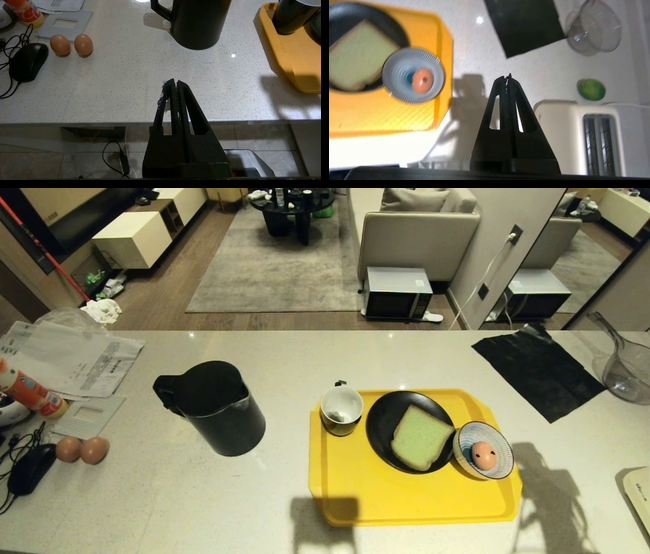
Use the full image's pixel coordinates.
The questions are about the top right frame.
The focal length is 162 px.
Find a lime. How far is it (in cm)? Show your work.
Position in the image: (591, 89)
Opposite edges: (589, 100), (592, 78)
Apparent size = √((592 − 589)² + (100 − 78)²) = 22 px
True size ≈ 6.5 cm
Depth = focal length × true size ÷ apparent size = 162 × 6.5 ÷ 22 = 47.9 cm
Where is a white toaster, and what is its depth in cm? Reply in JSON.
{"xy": [580, 135], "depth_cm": 31.4}
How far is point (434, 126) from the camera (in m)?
0.36
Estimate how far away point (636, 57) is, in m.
0.57
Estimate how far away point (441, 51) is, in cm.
38.2
